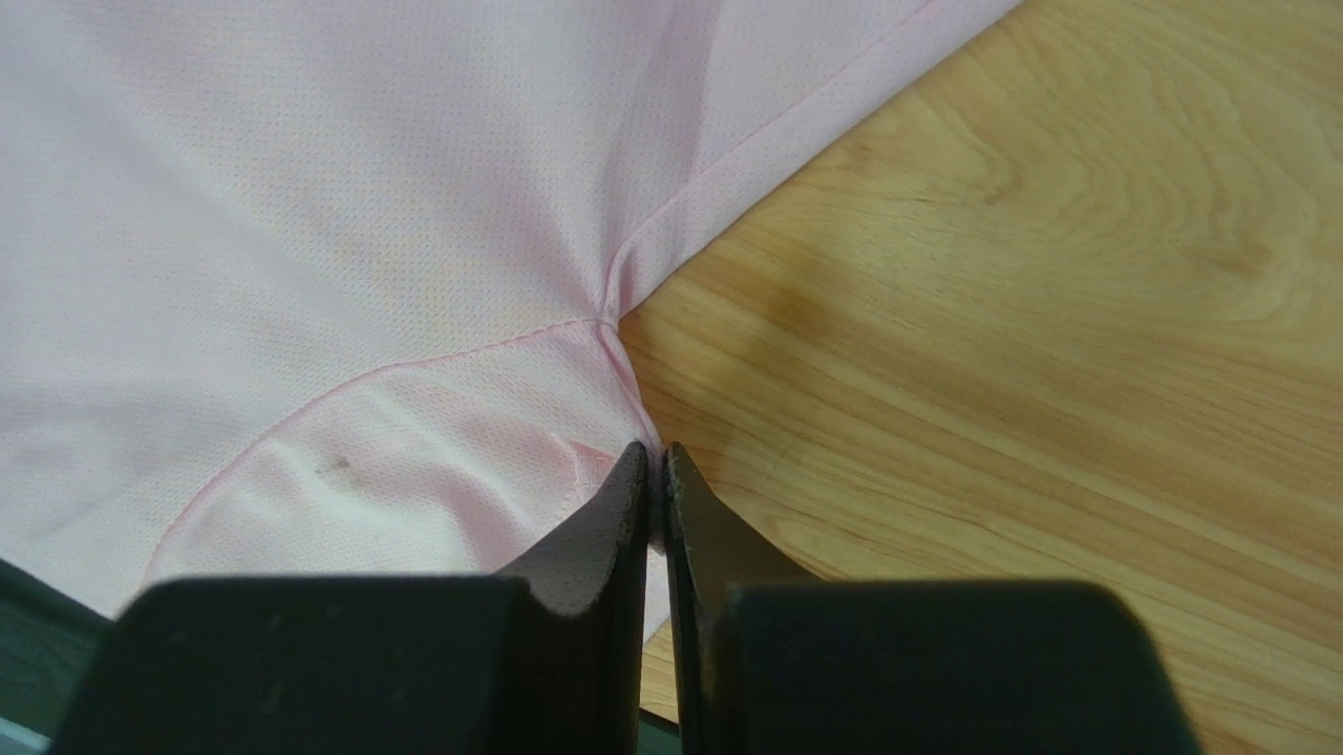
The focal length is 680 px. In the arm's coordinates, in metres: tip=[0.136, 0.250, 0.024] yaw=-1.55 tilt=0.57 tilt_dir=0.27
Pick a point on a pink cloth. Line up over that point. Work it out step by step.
Pink cloth: at (352, 200)
Going straight down, the gripper lands at: (669, 429)
Offset right in the image ≈ -0.071 m
Offset up in the image ≈ 0.053 m
Image right, in the arm's axes = (cos(yaw), sin(yaw)) = (cos(-1.55), sin(-1.55)) = (0.021, -1.000)
Image up, in the arm's axes = (-sin(yaw), cos(yaw)) = (1.000, 0.021)
Move = offset right × image right + offset up × image up = -0.071 × (0.021, -1.000) + 0.053 × (1.000, 0.021) = (0.052, 0.072) m
Goal = tip + move = (0.136, 0.250) + (0.052, 0.072) = (0.188, 0.322) m
Length of the move = √(0.052² + 0.072²) = 0.089 m
Lined up before the move (within 0.02 m)? 0.089 ≥ 0.02, so no
